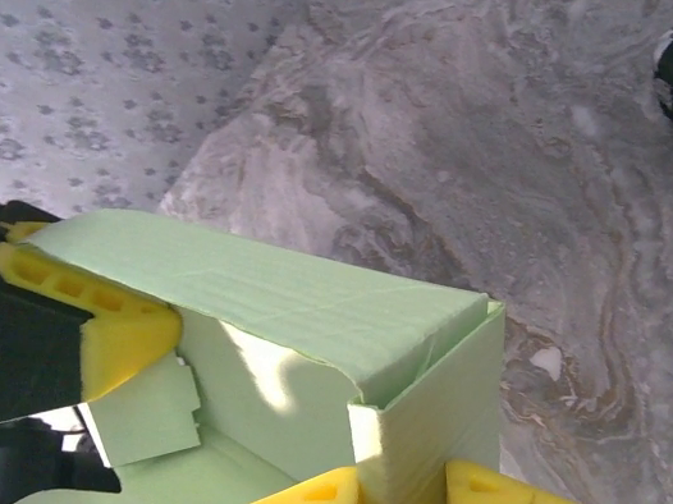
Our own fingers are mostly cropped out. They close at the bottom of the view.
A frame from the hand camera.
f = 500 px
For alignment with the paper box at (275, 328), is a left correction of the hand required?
yes
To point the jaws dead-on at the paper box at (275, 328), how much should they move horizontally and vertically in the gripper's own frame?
left: 0.9 inches; up: 1.2 inches
